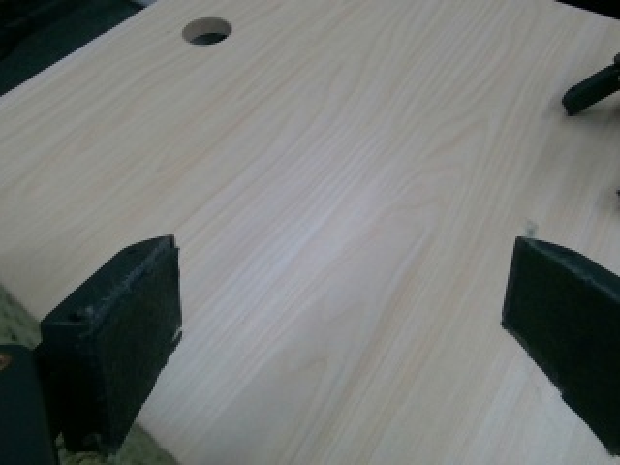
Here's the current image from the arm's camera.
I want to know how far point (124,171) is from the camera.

322 mm

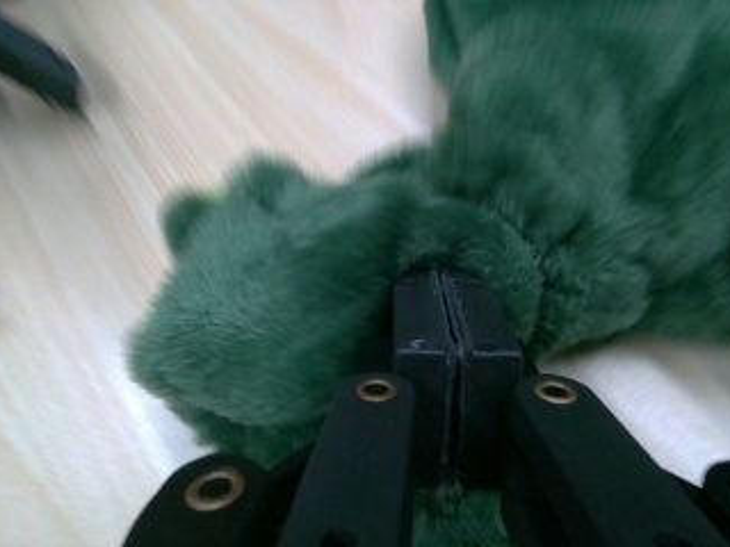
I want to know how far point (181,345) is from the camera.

92 mm

